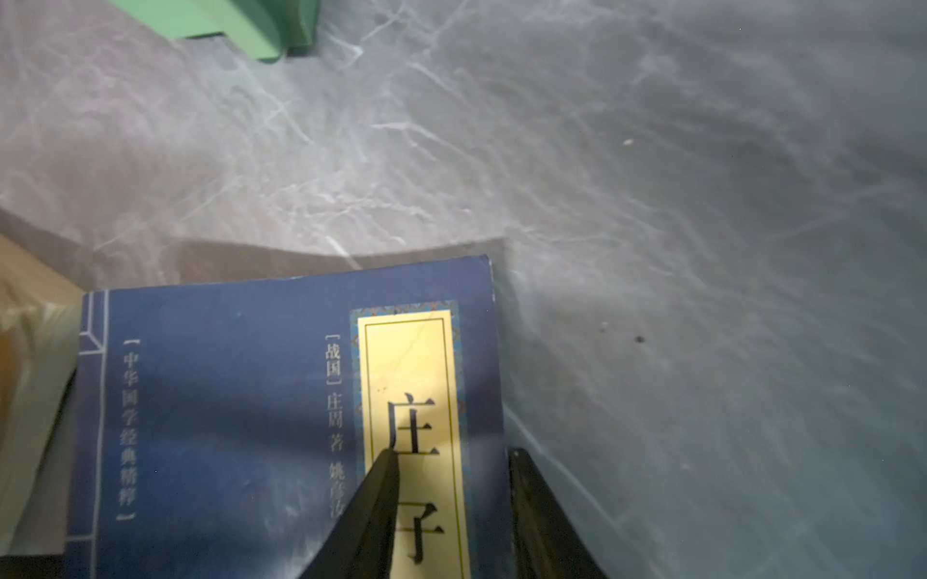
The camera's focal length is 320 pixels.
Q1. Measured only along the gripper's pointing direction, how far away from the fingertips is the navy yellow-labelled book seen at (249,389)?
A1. 22 millimetres

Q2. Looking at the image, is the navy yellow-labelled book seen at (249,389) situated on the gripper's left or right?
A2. left

